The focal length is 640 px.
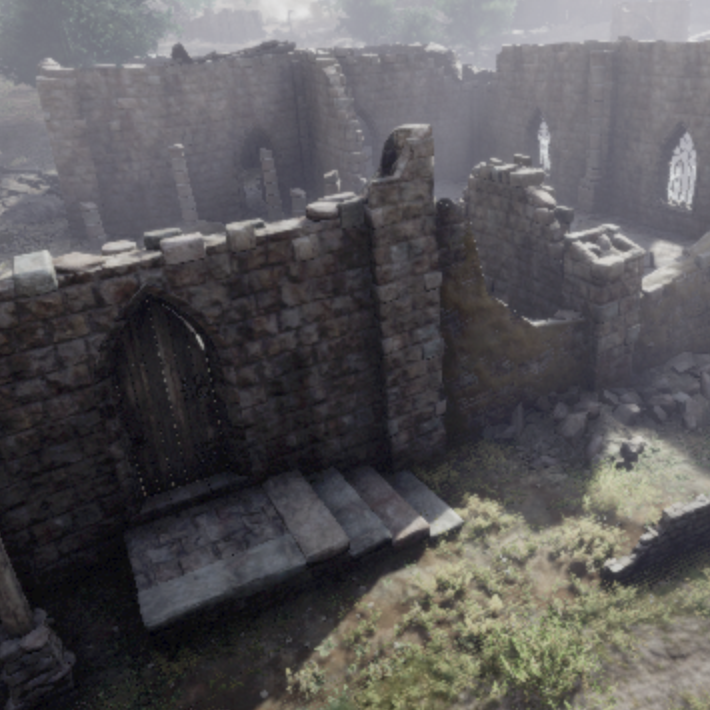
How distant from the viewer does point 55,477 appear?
439 inches

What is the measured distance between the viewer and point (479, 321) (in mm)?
13346

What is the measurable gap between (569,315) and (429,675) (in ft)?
28.4

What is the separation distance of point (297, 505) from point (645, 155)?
19941 mm

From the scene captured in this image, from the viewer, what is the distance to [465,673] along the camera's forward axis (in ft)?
30.3

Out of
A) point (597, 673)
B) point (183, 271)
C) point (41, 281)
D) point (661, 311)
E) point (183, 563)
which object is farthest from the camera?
point (661, 311)

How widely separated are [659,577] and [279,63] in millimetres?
26200

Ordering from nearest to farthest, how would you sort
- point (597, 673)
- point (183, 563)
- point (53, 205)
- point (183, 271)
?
1. point (597, 673)
2. point (183, 271)
3. point (183, 563)
4. point (53, 205)

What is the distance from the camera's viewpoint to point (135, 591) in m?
11.5

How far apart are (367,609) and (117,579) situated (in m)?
4.33

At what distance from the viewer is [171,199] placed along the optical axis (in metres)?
29.1

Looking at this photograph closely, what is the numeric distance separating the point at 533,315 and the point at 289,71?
18.3m

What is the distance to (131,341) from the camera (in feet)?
36.1

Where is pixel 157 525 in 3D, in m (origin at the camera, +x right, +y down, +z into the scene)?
(-3.35, 2.91, 12.13)

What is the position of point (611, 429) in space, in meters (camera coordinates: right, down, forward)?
(5.89, 1.67, 14.09)

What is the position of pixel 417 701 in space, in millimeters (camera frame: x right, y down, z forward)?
(903, 4620, 8961)

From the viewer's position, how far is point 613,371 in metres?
15.3

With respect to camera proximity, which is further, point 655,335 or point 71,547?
point 655,335

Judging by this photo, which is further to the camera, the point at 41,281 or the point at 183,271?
the point at 183,271

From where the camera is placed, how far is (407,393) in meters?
12.9

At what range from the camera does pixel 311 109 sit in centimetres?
2877

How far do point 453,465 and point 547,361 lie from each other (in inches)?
132

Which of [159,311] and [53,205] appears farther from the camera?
[53,205]
